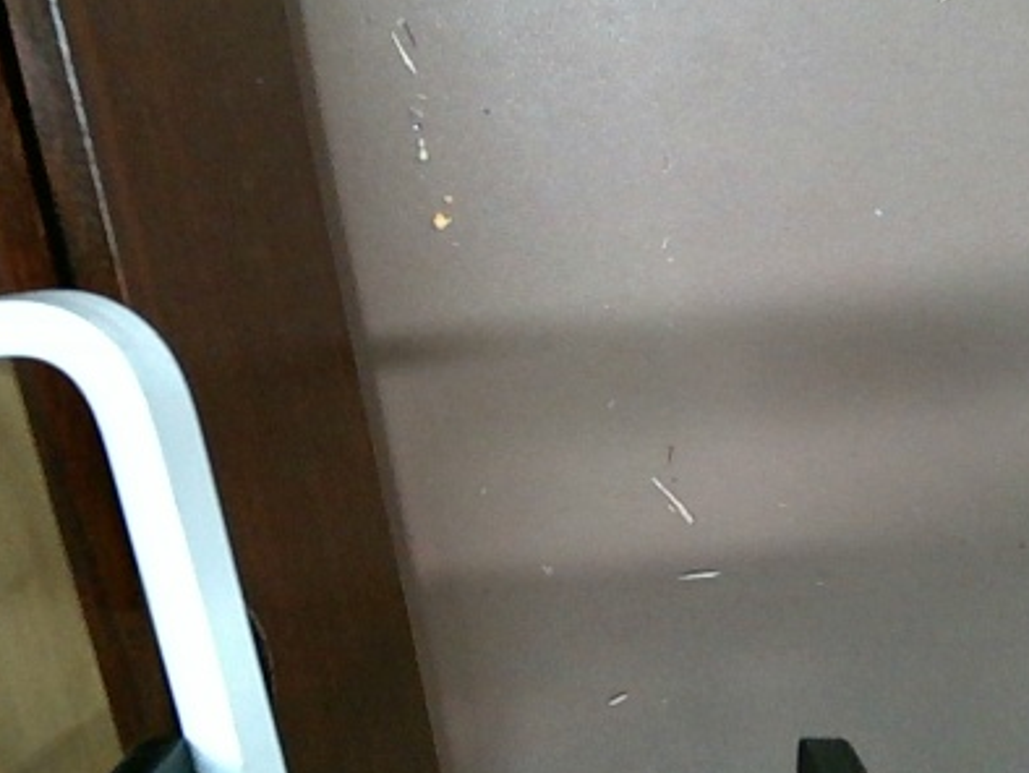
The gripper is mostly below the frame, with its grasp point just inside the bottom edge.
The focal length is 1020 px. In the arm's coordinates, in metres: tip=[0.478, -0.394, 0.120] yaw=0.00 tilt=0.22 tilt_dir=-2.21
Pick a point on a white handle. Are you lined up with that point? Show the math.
White handle: pixel (82, 335)
Spot straight below the gripper: (586, 481)
Offset right in the image ≈ -0.049 m
Offset up in the image ≈ 0.075 m
Image right, in the arm's axes = (cos(yaw), sin(yaw)) = (cos(0.00), sin(0.00)) = (1.000, 0.000)
Image up, in the arm's axes = (-sin(yaw), cos(yaw)) = (0.000, 1.000)
Move = offset right · image right + offset up · image up = -0.049 · (1.000, 0.000) + 0.075 · (0.000, 1.000) = (-0.049, 0.075) m
Target = tip + move = (0.478, -0.394) + (-0.049, 0.075) = (0.429, -0.319) m
Length of the move = √((-0.049)² + 0.075²) = 0.090 m
Lined up (within 0.02 m)? 0.090 ≥ 0.02, so no
